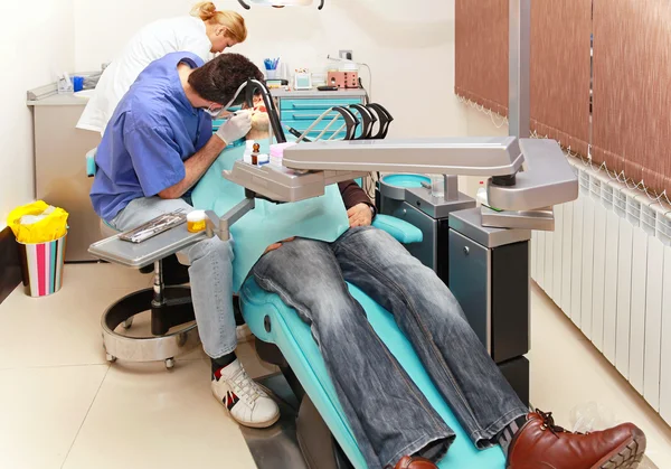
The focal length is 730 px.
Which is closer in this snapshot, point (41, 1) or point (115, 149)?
point (115, 149)

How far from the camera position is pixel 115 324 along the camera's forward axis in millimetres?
2930

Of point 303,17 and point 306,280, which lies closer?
point 306,280

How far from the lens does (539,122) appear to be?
3160 mm

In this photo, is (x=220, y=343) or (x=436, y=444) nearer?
(x=436, y=444)

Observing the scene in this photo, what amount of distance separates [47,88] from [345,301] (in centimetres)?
265

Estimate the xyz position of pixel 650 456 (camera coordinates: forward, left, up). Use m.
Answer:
(2.17, -0.93, -0.66)

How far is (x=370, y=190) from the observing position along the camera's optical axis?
4.77m

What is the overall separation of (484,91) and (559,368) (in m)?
1.91

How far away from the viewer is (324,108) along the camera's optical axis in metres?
4.28

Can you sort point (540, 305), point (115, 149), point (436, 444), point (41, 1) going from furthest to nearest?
point (41, 1), point (540, 305), point (115, 149), point (436, 444)

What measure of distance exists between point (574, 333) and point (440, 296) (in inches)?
45.1

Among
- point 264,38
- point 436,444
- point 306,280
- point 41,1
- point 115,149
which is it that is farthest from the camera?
point 264,38

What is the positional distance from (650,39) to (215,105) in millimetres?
1410

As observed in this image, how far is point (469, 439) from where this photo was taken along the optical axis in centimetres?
188

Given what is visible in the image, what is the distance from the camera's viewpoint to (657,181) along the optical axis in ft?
7.17

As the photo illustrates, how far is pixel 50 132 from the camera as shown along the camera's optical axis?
3.77m

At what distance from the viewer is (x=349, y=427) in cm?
186

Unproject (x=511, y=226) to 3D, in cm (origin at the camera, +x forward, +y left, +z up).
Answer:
(178, -43, 2)

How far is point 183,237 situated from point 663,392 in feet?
4.97

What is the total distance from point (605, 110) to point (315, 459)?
4.97ft

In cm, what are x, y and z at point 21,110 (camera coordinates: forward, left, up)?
(365, 157, 62)

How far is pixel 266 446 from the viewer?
2.26 metres
